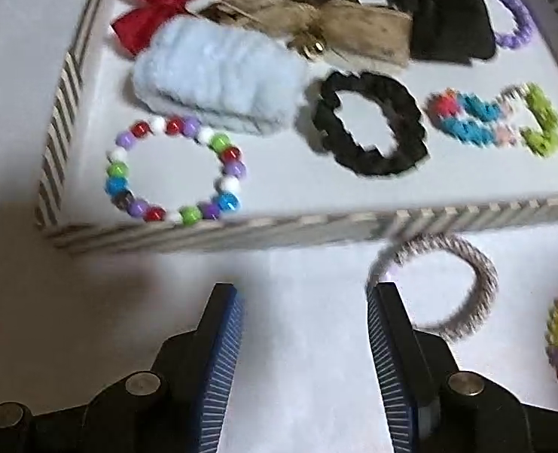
<question>From this vantage point, how far off is the spot at (358,363)? [mm] No need to be exact. Leave out the unit.</question>
<answer>199</answer>
<question>please estimate depth for the spot at (132,435)
[mm] No need to be exact. Leave out the unit.</question>
<answer>69</answer>
<question>Which is nearer to us in this shot, the spot at (11,379) or the spot at (101,149)?</question>
<answer>spot at (11,379)</answer>
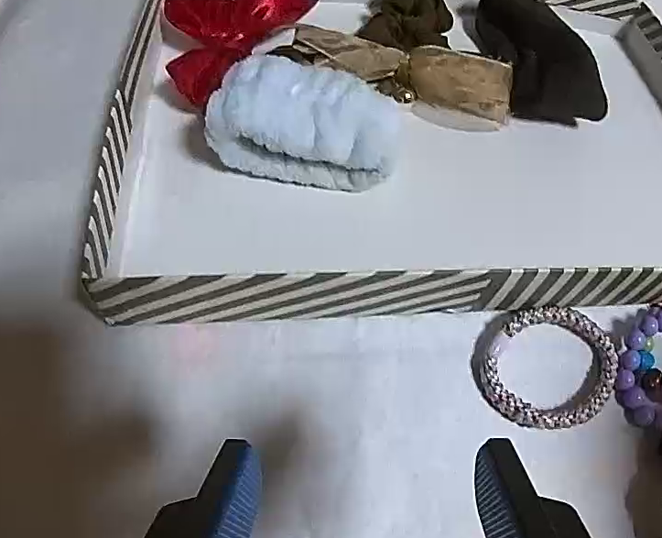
<question>From this vantage point, how far off is the spot at (648,108)? [mm] No need to be exact. Leave out the unit.</question>
<answer>317</answer>
<question>please estimate depth for the spot at (220,429)
[mm] No need to be exact. Leave out the unit.</question>
<answer>197</answer>
<question>Which is nearer to us in this shot, the spot at (211,456) or the spot at (279,138)?</question>
<answer>spot at (211,456)</answer>
